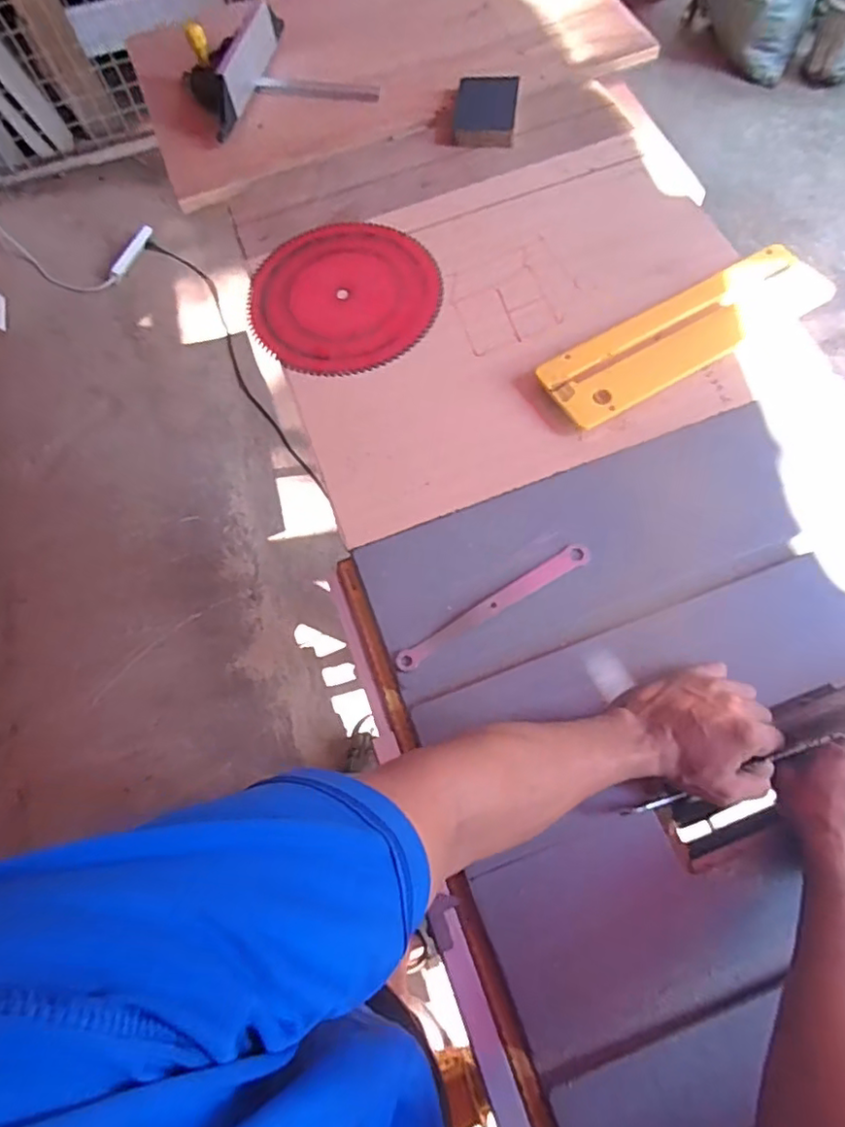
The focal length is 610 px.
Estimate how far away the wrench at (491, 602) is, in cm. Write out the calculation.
Edge pixels: (396, 667), (586, 550)
Real size across the view ≈ 21.7 cm
Size in pixels = √((586 - 396)² + (667 - 550)²) = 223 px
Depth = focal length · real size / size in pixels = 610 · 21.7 / 223 = 59.4 cm
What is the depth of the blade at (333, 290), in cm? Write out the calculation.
Edge pixels: (248, 299), (443, 299)
Real size across the view ≈ 24.1 cm
Size in pixels = 443 - 248 = 195 px
Depth = focal length · real size / size in pixels = 610 · 24.1 / 195 = 75.4 cm
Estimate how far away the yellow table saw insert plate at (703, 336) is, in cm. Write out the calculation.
Edge pixels: (554, 404), (808, 265)
Real size across the view ≈ 32.8 cm
Size in pixels = √((808 - 554)² + (404 - 265)²) = 290 px
Depth = focal length · real size / size in pixels = 610 · 32.8 / 290 = 69.0 cm
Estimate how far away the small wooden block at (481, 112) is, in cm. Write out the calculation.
Edge pixels: (485, 76), (485, 147)
Real size across the view ≈ 9.9 cm
Size in pixels = 147 - 76 = 71 px
Depth = focal length · real size / size in pixels = 610 · 9.9 / 71 = 85.1 cm
